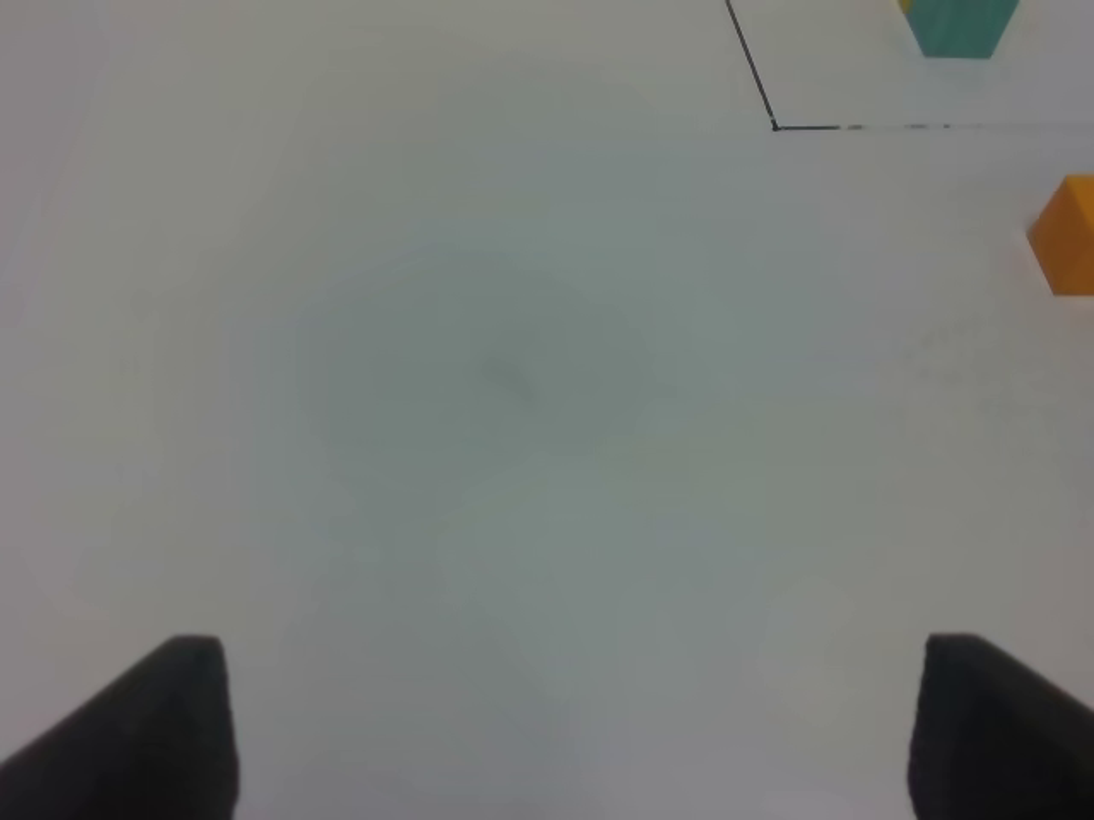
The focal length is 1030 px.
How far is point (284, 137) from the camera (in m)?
0.501
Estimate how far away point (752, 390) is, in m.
0.440
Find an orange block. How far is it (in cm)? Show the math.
Position in the image: (1065, 233)
Opposite edges: (1060, 183), (1060, 296)
Apparent size = 296 - 183 = 113 px
Physical size ≈ 5.2 cm
Distance = focal length · physical size / apparent size = 1030 · 5.2 / 113 = 47.4 cm
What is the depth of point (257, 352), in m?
0.427
